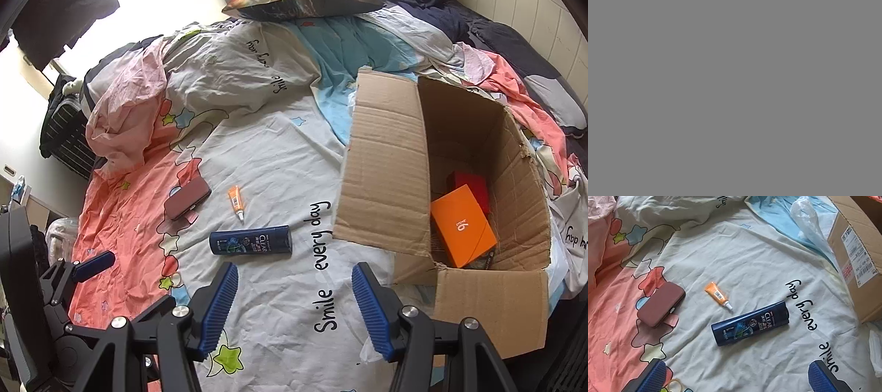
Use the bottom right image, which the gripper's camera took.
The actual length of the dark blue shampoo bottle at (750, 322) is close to 0.134 m.
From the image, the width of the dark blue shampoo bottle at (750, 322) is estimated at 0.040 m.
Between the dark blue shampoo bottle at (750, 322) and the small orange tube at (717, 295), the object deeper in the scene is the small orange tube.
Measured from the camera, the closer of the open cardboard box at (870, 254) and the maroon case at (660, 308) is the open cardboard box.
